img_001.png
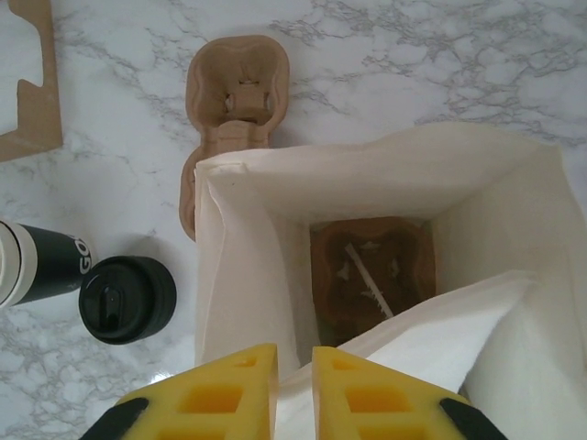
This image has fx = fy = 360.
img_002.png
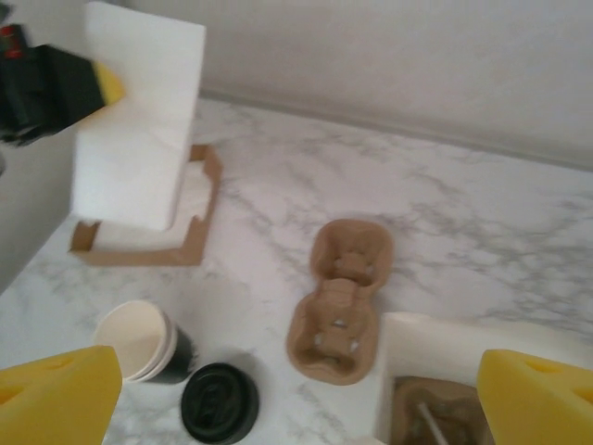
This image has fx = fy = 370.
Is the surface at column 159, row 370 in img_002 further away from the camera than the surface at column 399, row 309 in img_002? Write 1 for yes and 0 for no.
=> 0
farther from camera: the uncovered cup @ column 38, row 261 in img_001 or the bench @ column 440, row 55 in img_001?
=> bench
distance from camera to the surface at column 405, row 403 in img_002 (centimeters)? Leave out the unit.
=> 38.3
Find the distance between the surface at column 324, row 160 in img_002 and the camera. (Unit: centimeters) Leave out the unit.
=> 64.0
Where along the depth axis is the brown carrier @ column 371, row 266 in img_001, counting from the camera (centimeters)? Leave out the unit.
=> 34.9
